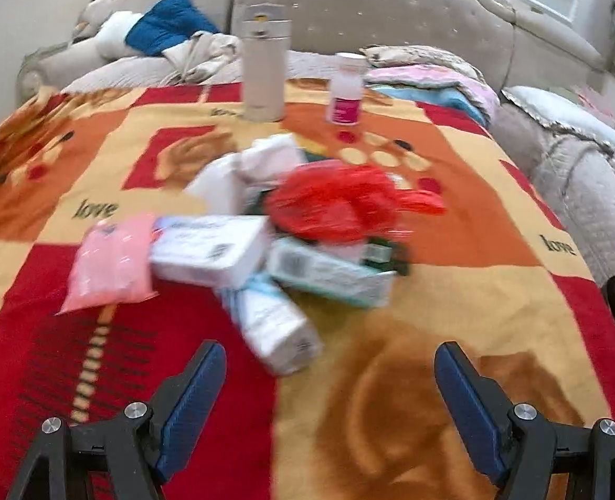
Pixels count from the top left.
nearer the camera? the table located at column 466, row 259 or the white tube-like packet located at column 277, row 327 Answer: Pretty sure it's the white tube-like packet.
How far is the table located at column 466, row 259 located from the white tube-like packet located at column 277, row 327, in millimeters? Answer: About 189 mm.
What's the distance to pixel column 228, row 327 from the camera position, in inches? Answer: Roughly 7.9 in.
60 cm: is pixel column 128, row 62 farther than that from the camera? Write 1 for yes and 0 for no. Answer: 1
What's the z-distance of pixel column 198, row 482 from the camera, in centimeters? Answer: Close to 12.9 cm.
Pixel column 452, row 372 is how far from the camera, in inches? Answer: Around 3.6 in.
